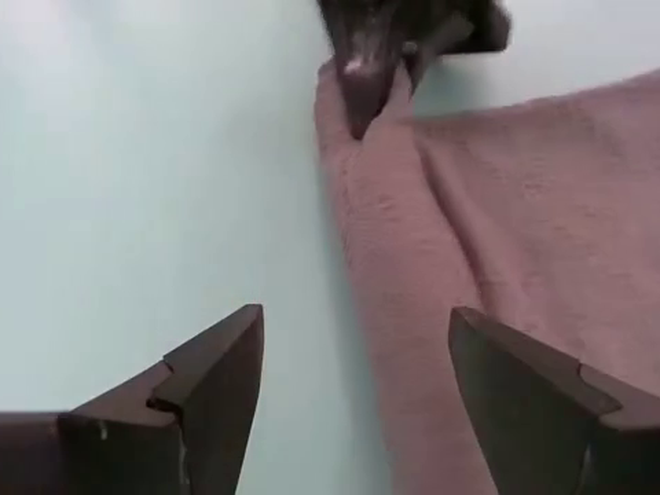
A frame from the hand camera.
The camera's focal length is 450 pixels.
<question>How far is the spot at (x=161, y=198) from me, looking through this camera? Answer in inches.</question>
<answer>around 10.0 in</answer>
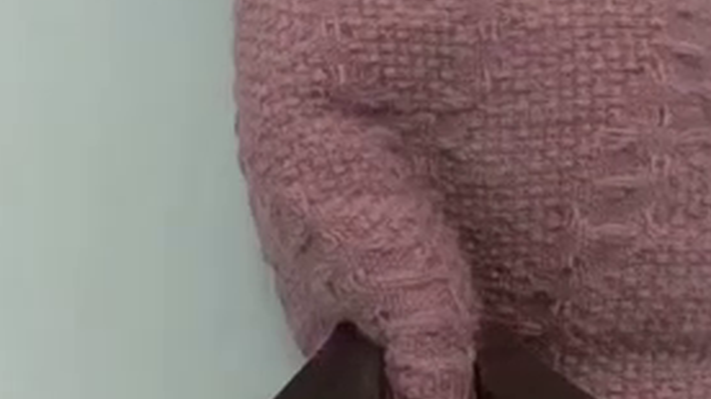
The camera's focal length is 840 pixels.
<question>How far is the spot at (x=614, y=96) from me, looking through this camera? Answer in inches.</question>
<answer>around 4.3 in</answer>
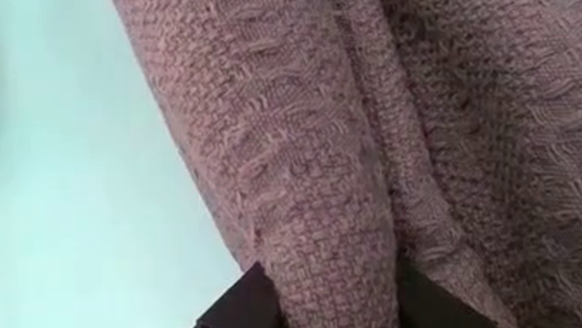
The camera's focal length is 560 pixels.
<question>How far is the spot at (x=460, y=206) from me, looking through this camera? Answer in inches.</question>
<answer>around 5.4 in</answer>
